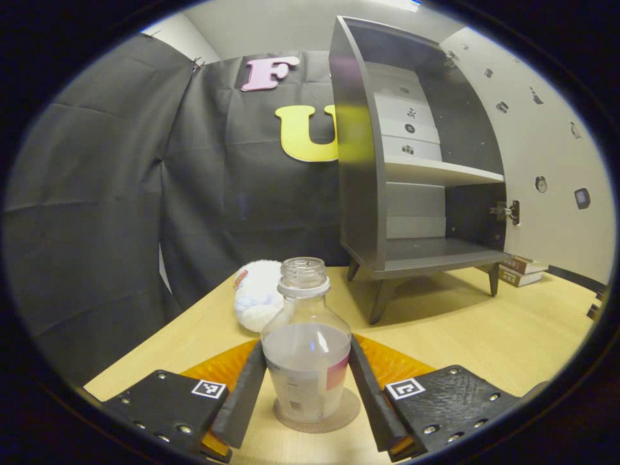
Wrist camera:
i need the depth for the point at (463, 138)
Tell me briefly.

Approximately 45.5 cm.

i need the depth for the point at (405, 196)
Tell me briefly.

Approximately 61.5 cm.

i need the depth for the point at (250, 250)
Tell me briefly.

Approximately 80.7 cm.

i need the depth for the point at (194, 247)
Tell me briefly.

Approximately 77.6 cm.

